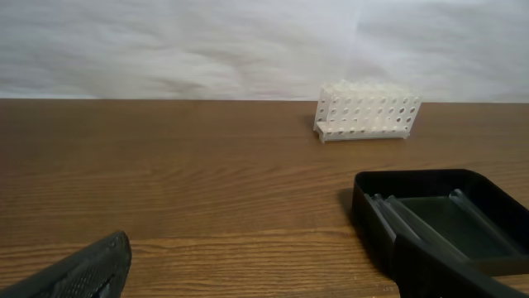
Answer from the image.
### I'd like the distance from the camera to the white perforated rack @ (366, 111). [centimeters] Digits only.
45.8

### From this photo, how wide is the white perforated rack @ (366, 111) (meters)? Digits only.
0.098

